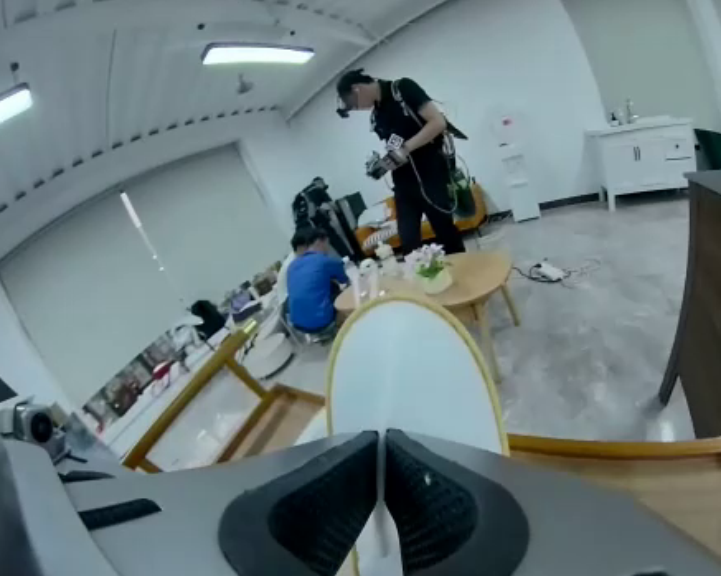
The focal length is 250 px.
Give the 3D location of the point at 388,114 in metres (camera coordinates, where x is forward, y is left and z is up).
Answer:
(1.305, -0.145, 1.004)

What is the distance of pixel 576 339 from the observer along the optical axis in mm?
906

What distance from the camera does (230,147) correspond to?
330.7 cm

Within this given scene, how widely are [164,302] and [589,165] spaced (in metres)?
5.076

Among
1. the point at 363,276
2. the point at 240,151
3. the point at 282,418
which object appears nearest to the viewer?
the point at 282,418

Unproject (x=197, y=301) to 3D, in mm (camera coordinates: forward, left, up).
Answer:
(2961, 2113, -134)

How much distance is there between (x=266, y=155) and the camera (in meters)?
3.517

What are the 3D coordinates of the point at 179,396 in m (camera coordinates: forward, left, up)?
(0.348, 0.307, -0.173)

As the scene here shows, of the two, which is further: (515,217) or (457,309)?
(515,217)

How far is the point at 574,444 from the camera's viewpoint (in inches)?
5.37

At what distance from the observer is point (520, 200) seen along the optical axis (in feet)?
7.703

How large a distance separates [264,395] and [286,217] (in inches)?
143.08

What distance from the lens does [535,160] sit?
225.6 centimetres

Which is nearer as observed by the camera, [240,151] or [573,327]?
[573,327]

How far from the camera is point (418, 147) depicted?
129.7 cm

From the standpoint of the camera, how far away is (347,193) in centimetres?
397.1

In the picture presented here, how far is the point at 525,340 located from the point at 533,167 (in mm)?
2312

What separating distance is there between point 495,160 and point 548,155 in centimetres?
59.7

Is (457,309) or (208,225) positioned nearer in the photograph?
(457,309)

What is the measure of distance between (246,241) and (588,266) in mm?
3846

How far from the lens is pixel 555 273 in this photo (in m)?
1.352

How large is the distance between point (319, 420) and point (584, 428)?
916mm

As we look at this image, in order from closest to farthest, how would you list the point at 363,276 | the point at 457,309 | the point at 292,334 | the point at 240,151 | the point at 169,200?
the point at 457,309 < the point at 363,276 < the point at 292,334 < the point at 169,200 < the point at 240,151
